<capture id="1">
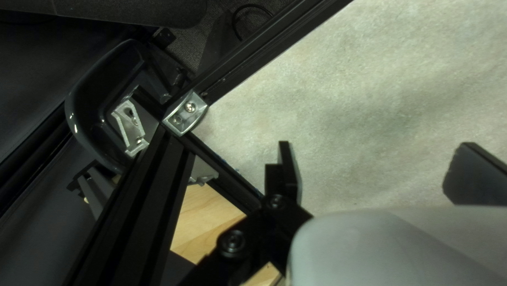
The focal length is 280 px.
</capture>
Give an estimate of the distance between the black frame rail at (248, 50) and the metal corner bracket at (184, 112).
70 millimeters.
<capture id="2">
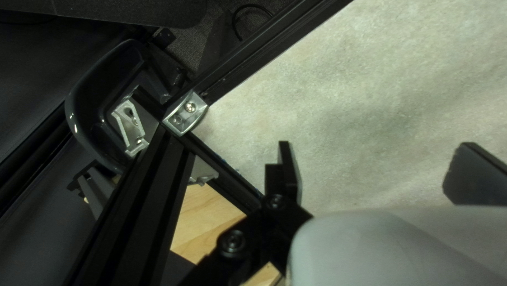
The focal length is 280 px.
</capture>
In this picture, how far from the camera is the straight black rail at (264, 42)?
202 millimeters.
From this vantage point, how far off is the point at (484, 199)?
125 millimeters.
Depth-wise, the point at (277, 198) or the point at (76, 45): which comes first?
The point at (277, 198).
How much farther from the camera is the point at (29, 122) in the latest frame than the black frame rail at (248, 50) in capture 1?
327 millimeters.
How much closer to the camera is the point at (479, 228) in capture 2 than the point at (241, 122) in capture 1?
167 millimeters.
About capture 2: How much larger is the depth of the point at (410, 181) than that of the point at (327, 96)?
60 millimeters.
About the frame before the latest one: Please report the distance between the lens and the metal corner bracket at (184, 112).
226 millimeters.
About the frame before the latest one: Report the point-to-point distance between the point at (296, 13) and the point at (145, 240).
171 millimeters.
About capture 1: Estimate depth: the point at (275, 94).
226 millimeters.
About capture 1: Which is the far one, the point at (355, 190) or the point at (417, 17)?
The point at (355, 190).
